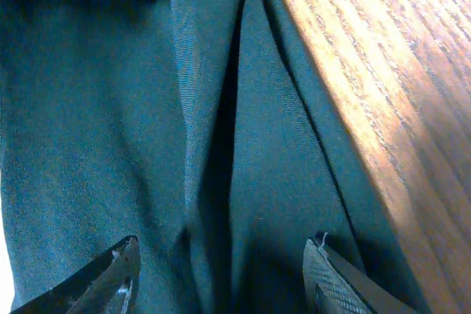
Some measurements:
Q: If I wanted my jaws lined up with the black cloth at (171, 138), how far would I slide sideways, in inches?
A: left: 0.9 inches
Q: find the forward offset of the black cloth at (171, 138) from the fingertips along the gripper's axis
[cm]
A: 5.1 centimetres
